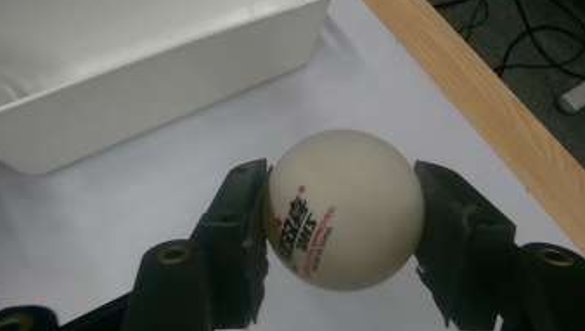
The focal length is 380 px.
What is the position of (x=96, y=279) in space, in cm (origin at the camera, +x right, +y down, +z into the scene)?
(-14.0, 8.2, 27.0)

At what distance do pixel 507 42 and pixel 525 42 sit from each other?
7.1 cm

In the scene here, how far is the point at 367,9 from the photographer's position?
417 mm

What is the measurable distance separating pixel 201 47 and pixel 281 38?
0.231ft

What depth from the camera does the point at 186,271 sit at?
0.07 meters

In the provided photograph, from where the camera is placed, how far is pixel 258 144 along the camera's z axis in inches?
13.04

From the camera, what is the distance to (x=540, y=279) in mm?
60

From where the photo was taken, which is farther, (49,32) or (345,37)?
(345,37)

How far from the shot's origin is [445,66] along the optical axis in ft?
1.40

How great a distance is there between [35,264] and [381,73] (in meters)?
0.34

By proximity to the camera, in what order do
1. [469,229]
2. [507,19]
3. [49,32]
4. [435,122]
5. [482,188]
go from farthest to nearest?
[507,19], [435,122], [482,188], [49,32], [469,229]

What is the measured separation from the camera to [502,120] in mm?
408

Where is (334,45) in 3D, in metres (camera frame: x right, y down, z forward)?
(0.044, -0.123, 0.388)

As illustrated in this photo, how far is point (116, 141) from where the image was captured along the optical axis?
11.86 inches

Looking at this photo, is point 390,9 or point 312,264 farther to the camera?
point 390,9

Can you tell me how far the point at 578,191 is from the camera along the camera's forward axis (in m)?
0.39

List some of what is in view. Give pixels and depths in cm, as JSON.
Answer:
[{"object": "bin", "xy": [134, 42], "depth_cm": 34.5}]

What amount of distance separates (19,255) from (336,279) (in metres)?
0.28
